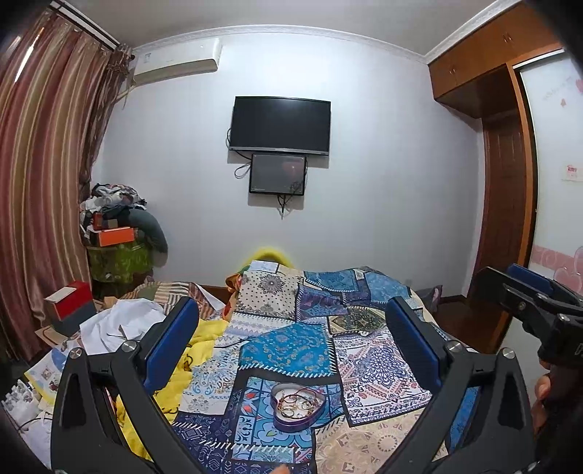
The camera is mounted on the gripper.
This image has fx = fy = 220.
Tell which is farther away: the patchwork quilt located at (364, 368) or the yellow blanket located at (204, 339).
yellow blanket
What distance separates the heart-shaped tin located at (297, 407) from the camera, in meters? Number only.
0.308
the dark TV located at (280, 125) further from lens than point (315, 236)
No.
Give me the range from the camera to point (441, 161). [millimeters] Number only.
1670
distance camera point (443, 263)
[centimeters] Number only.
185.2
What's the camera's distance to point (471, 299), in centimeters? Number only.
173.5
